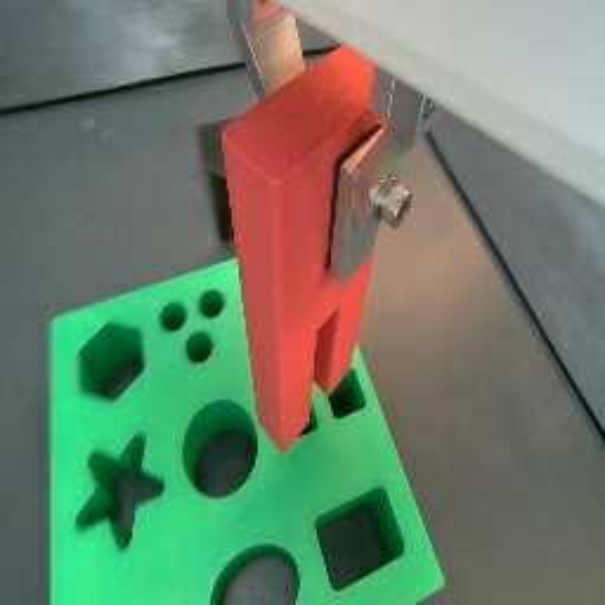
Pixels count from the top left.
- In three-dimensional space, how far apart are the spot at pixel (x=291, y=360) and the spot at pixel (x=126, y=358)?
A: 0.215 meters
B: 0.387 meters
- A
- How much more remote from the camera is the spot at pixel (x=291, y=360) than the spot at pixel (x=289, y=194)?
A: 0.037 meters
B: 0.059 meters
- B
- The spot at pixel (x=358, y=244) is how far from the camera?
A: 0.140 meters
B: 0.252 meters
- A
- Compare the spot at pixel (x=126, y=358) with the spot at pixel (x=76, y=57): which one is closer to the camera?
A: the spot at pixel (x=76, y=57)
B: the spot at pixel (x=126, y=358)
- B
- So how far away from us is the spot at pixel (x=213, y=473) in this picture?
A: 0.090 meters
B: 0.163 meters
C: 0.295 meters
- C
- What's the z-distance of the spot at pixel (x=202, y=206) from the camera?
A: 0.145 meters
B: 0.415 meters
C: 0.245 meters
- B
